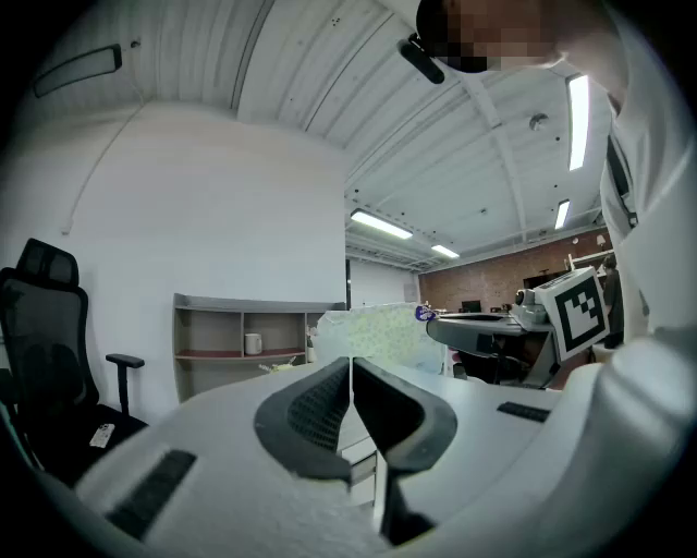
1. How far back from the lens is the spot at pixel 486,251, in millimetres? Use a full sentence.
The spot at pixel 486,251 is at a depth of 3818 millimetres.
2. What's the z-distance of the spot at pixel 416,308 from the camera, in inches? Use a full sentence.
In camera coordinates, the spot at pixel 416,308 has a depth of 7.3 inches.
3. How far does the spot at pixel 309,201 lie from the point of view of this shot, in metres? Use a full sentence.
The distance from the camera to the spot at pixel 309,201 is 1.081 metres.
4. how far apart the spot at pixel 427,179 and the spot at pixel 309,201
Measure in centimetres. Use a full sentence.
The spot at pixel 427,179 and the spot at pixel 309,201 sit about 169.4 centimetres from each other.
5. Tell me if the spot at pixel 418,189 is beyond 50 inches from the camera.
Yes.
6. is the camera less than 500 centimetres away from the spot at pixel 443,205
Yes.
